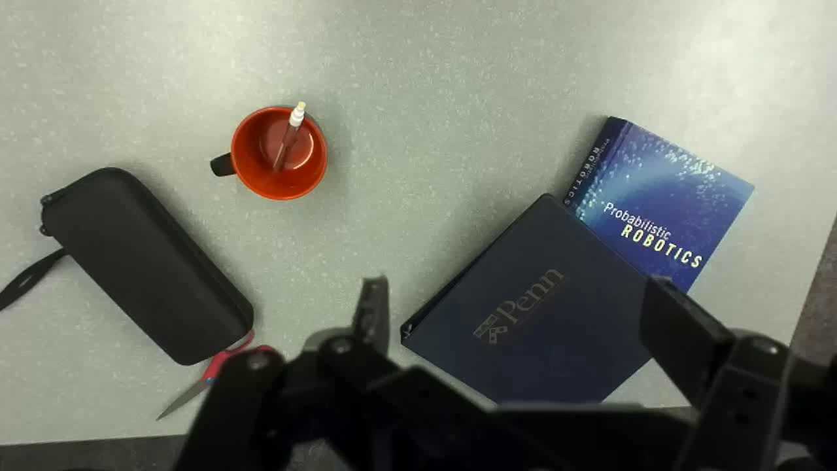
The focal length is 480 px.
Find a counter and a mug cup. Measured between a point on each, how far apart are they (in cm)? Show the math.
Counter: pixel (418, 118), depth ≈ 54.6 cm
Mug cup: pixel (256, 171), depth ≈ 50.1 cm
Difference across the image ≈ 18.2 cm
Depth difference = 54.6 − 50.1 = 4.5 cm
Straight-line distance = √(difference across the image² + depth difference²) = √(18.2² + 4.5²) = 18.7 cm
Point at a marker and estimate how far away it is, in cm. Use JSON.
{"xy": [288, 140], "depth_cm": 47.0}
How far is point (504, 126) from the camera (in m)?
0.564
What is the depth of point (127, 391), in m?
0.614
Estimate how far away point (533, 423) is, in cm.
9.2
